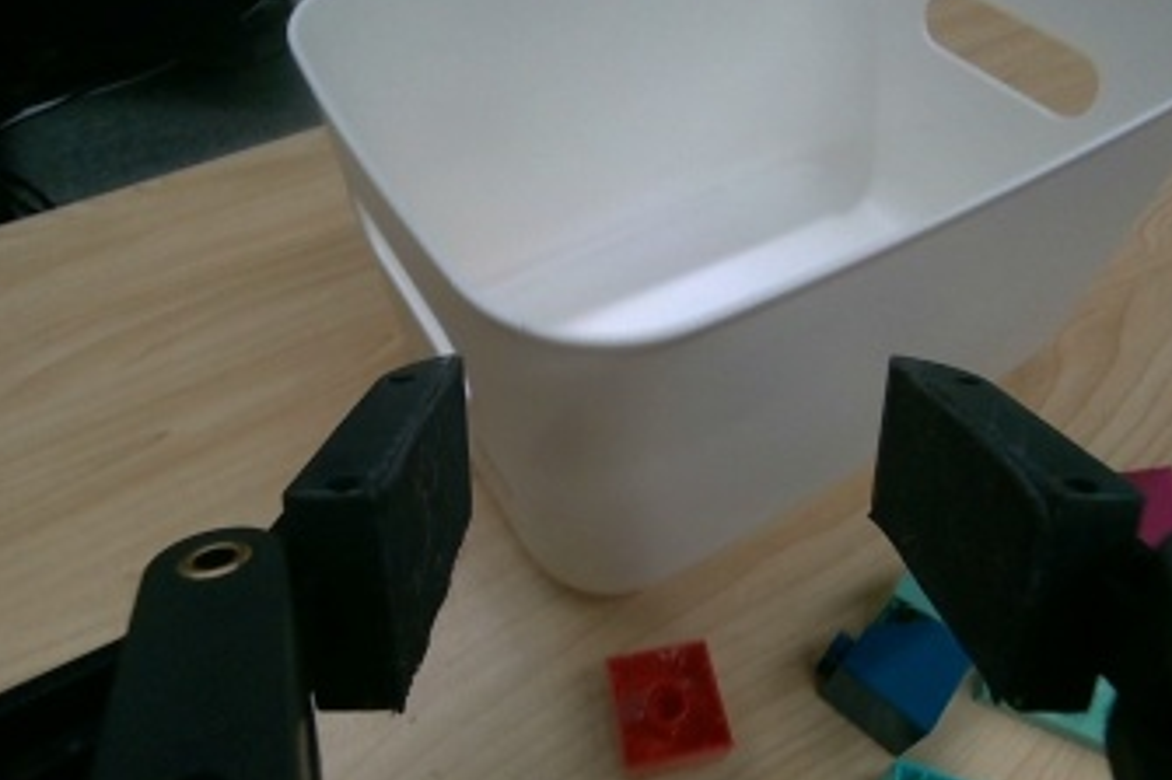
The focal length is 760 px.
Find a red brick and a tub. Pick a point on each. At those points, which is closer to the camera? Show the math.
Red brick: at (666, 704), depth ≈ 22.6 cm
Tub: at (767, 215), depth ≈ 38.0 cm
Comparison: 22.6 < 38.0
Answer: red brick
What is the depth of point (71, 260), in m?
0.371
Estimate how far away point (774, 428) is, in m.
0.208
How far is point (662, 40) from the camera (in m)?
0.316
